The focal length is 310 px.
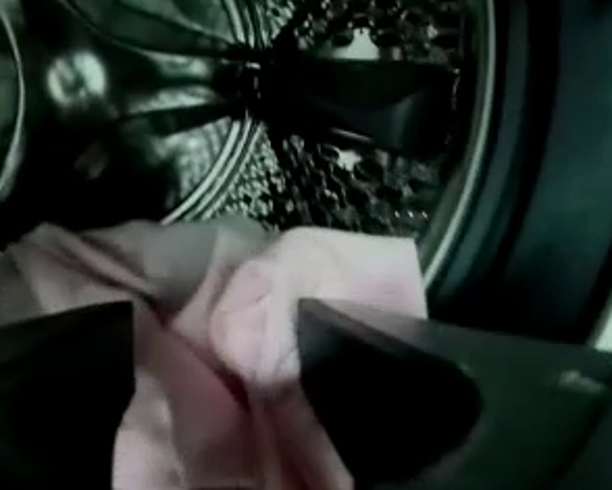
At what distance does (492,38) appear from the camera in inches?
4.96

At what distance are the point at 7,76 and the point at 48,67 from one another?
56mm

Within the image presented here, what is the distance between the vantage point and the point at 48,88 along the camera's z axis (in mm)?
257

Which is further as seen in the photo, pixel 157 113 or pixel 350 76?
pixel 157 113

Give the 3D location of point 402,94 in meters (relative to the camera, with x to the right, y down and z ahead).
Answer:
(0.085, -0.117, 0.243)

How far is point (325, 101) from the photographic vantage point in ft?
1.037

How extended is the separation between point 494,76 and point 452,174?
0.055m

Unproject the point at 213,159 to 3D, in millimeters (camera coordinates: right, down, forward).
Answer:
(-137, -126, 448)

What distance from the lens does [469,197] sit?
0.532 ft

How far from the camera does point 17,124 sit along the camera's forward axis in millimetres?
230

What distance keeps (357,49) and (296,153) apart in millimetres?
159

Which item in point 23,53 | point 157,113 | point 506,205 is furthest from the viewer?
point 157,113

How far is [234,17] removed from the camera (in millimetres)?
354

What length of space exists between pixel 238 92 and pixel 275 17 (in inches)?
4.88

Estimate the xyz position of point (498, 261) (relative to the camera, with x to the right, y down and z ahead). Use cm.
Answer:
(9.4, 1.2, 15.4)

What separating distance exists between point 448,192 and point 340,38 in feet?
0.683

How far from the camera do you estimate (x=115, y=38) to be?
268 mm

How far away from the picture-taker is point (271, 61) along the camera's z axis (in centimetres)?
37.8

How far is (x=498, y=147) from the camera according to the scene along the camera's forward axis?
14.6cm

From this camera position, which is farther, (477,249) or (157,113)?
(157,113)

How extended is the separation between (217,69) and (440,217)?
1.178 feet

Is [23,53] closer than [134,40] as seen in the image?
Yes

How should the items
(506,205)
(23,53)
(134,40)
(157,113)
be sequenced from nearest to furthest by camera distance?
(506,205) → (23,53) → (134,40) → (157,113)
